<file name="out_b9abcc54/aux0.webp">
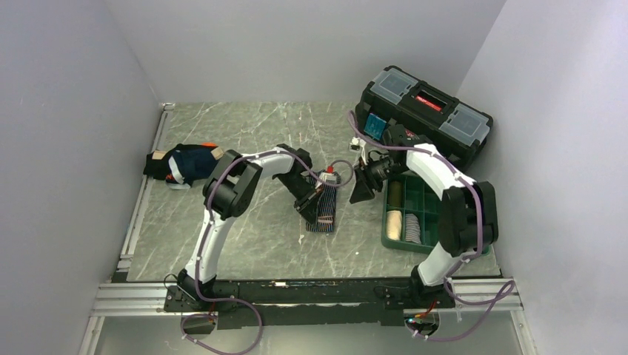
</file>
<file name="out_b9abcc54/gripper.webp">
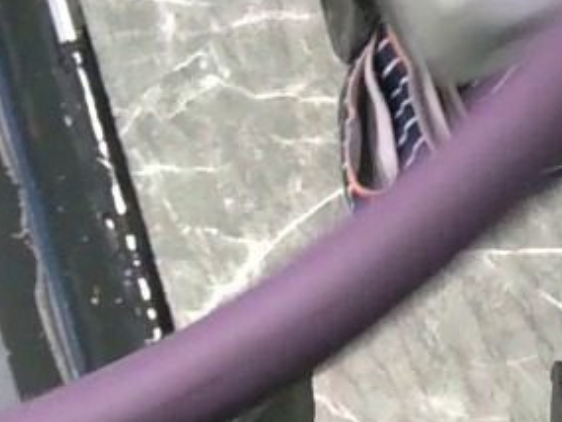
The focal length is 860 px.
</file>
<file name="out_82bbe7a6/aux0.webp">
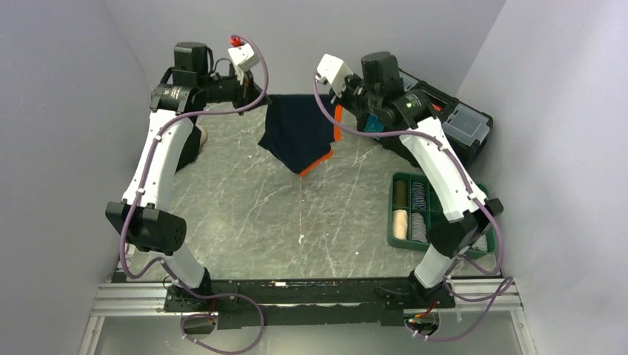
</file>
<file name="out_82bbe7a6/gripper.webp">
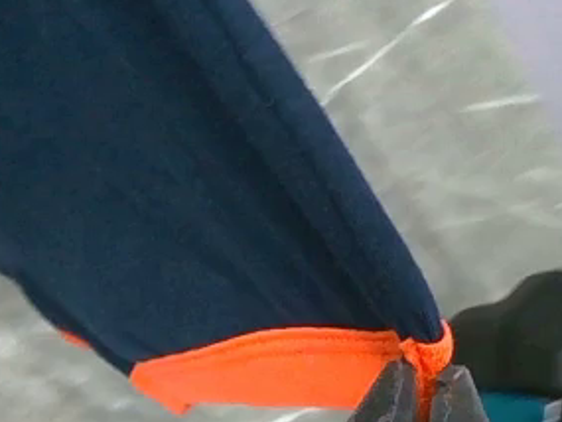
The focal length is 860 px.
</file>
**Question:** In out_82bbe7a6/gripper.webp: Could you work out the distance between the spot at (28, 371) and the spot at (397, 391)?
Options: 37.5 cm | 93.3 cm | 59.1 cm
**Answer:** 37.5 cm

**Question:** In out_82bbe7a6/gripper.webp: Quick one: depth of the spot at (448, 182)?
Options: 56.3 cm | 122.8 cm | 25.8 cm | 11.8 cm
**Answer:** 56.3 cm

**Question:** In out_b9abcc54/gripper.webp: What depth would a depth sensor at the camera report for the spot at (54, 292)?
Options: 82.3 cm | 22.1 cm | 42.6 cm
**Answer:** 42.6 cm

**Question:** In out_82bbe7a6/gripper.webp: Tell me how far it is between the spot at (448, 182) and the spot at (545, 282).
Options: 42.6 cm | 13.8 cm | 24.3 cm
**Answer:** 13.8 cm

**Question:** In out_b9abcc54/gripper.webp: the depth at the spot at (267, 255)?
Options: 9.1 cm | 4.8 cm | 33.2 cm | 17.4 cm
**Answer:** 33.2 cm

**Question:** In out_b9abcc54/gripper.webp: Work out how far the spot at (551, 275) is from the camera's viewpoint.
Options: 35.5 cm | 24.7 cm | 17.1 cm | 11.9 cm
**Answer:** 24.7 cm

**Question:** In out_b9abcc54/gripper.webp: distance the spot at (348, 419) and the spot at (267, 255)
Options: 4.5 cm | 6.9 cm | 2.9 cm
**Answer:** 6.9 cm

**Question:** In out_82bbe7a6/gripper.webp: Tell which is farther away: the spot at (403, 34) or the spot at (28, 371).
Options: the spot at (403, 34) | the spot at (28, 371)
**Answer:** the spot at (403, 34)

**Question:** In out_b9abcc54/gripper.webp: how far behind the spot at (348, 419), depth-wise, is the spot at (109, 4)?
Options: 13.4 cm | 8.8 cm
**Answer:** 8.8 cm

